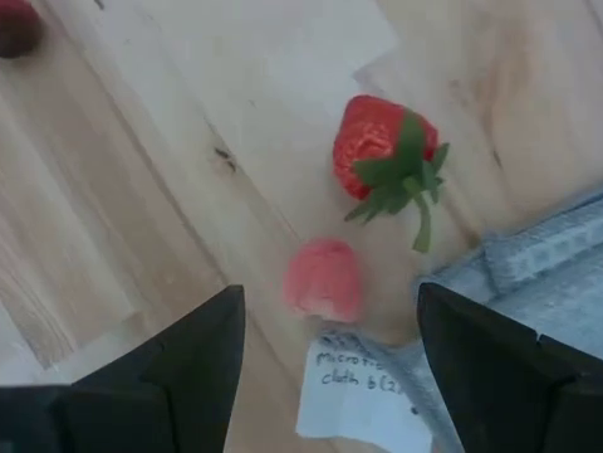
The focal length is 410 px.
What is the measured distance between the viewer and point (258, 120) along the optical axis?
14.6 centimetres

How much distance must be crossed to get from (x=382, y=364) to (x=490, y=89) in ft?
0.333

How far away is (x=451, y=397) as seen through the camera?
0.089 metres

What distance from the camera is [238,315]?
0.301 feet

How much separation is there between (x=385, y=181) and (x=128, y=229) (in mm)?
94

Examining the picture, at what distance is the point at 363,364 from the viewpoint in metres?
0.139

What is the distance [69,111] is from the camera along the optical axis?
15.0 cm

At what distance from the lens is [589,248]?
132mm

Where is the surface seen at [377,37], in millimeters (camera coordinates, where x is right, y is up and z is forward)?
(27, 67, 144)

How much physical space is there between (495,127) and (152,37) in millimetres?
127

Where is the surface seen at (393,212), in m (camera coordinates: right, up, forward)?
(0.032, 0.005, 0.144)

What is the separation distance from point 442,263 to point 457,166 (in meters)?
0.034

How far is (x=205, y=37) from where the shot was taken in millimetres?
147

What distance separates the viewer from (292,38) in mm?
145

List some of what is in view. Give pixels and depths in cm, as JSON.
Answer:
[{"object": "strawberry", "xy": [385, 150], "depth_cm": 11.7}]
